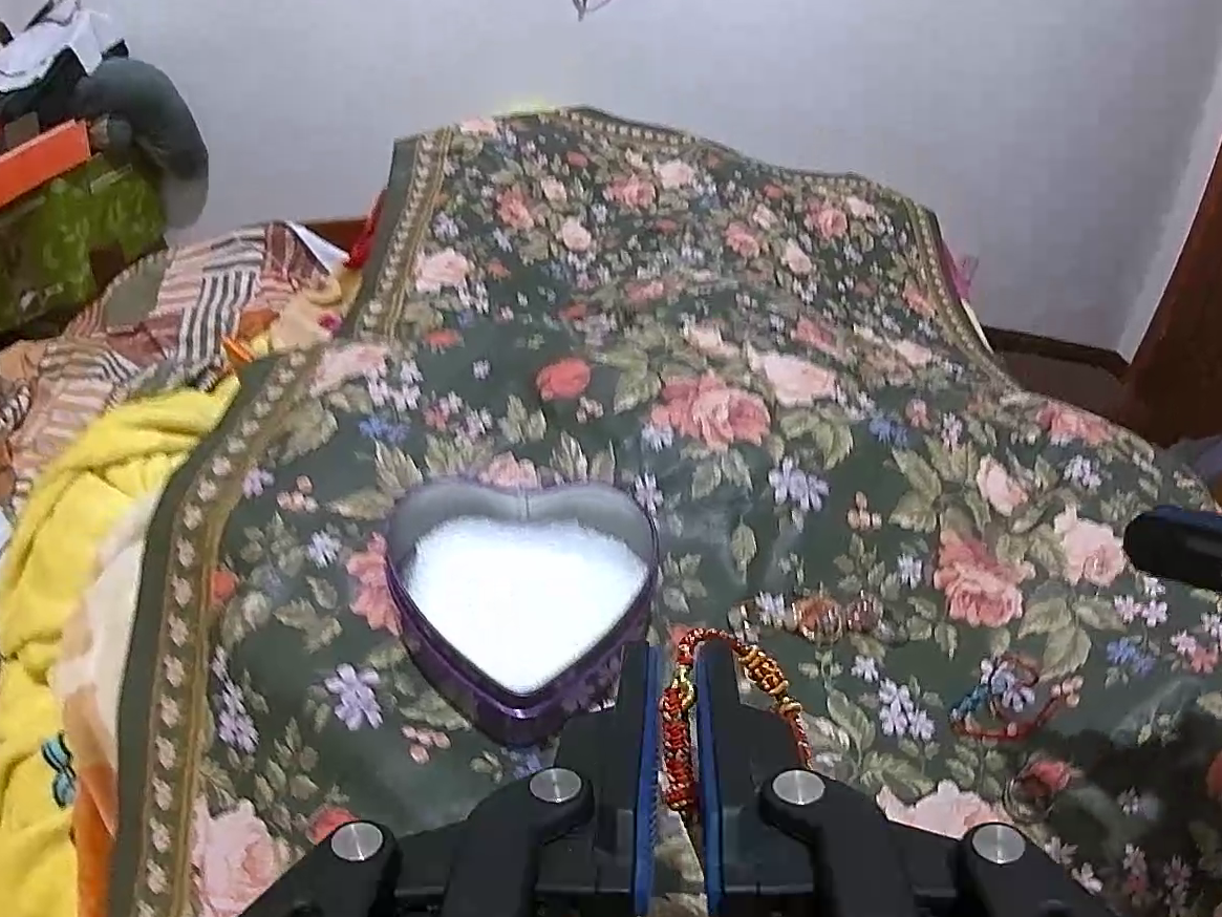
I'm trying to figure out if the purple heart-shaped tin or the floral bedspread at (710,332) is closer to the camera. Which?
the purple heart-shaped tin

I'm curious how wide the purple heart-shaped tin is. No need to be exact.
86 millimeters

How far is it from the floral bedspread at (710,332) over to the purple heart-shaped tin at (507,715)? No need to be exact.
269 millimeters

